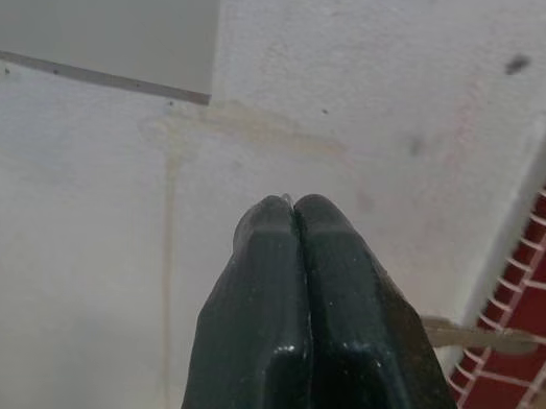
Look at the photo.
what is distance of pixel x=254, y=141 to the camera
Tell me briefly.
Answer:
The camera sees pixel x=254, y=141 at a depth of 36.7 cm.
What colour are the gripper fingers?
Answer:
The gripper fingers are a very dark, nearly black colour.
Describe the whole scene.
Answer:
Two dark, glossy gripper fingers reach up from the bottom over a whitish surface with faint tan stains and a few dark spots. A flat grey panel is in the top left corner. On the right is a red area crossed by white lines, with a brownish elongated object in front of it.
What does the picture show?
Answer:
A robot gripper's closed fingers are seen over a pale, stained surface.
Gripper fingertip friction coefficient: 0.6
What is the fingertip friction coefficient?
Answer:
The fingertip friction coefficient is 0.6.
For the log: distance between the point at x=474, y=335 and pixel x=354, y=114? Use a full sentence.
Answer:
Between the point at x=474, y=335 and pixel x=354, y=114, the distance is 23.0 cm.
